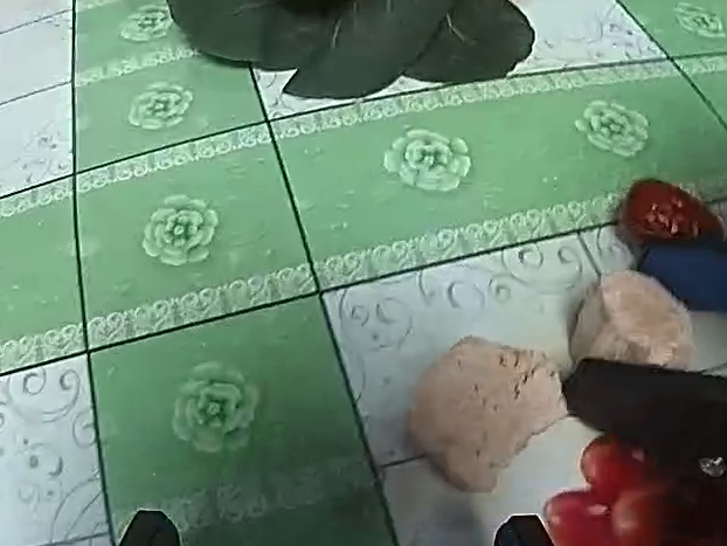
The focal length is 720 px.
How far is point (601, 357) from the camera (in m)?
0.148
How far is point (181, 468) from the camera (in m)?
0.155
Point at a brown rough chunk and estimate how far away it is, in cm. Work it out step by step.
Pixel: (482, 401)
Opposite edges: (430, 459), (535, 352)
Apparent size = √((535 - 430)² + (459 - 352)²) = 150 px
Real size ≈ 3.1 cm
Depth = focal length · real size / apparent size = 720 · 3.1 / 150 = 14.9 cm
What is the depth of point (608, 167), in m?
0.188
